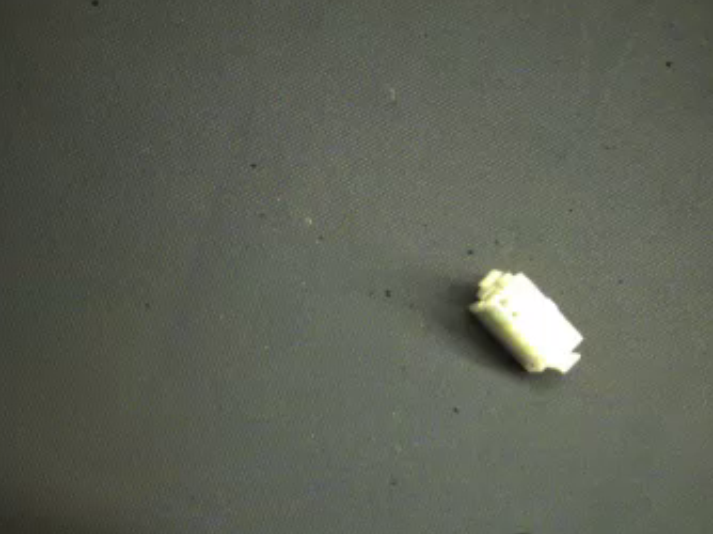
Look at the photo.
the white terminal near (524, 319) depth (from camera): 26cm
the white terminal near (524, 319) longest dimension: 3cm
